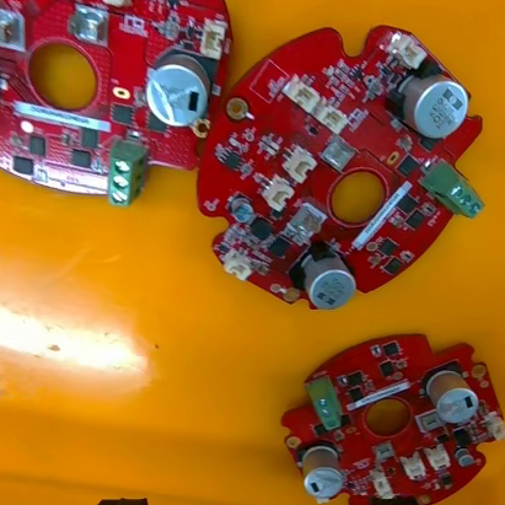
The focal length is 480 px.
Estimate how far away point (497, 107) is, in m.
0.156
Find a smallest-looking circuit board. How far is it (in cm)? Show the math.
Location: (390, 433)
Endpoints: (286, 445), (497, 403)
Apparent size = sqrt((497 - 286)**2 + (445 - 403)**2) = 215 px
True size ~ 9.2 cm
Depth = focal length * true size / apparent size = 480 * 9.2 / 215 = 20.5 cm
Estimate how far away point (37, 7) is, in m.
0.127
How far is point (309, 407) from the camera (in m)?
0.206
